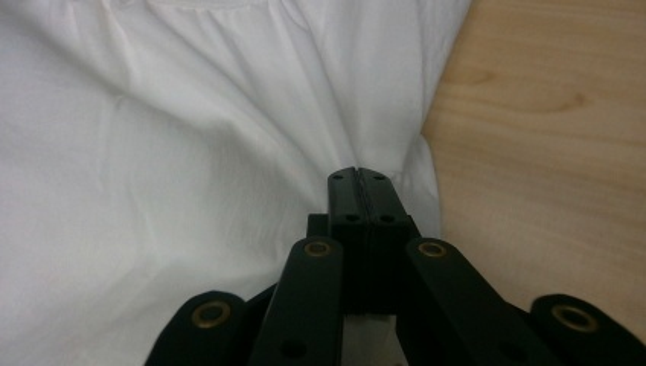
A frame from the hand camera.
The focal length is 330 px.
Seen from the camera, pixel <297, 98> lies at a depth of 161 mm.
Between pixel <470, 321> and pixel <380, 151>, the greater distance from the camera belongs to pixel <380, 151>.
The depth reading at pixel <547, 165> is 116 mm.
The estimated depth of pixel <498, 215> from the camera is 112 mm.
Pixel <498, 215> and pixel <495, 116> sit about 39 mm from each other.
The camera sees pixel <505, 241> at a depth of 109 mm.
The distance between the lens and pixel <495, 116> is 125 mm.
